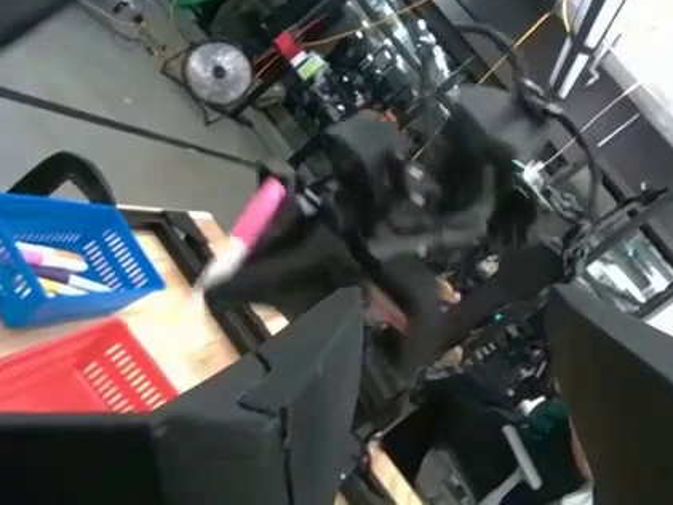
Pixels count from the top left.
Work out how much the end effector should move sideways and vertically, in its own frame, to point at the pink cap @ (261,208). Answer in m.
0.104m to the left / 0.045m down
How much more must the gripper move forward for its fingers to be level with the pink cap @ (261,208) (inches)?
8.1in
